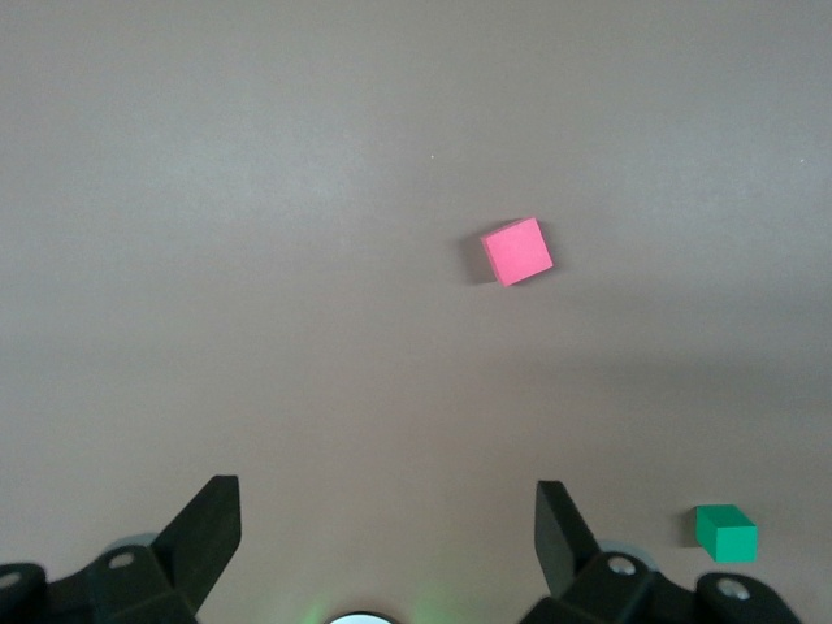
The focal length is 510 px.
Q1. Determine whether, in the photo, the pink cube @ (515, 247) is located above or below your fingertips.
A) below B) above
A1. B)

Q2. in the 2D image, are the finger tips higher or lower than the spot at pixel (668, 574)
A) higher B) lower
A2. A)

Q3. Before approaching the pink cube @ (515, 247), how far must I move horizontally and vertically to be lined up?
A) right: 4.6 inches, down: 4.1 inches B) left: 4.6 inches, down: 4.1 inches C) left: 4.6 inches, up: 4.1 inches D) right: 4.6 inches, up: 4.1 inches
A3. D)

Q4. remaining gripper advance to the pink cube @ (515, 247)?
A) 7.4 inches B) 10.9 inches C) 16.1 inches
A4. C)

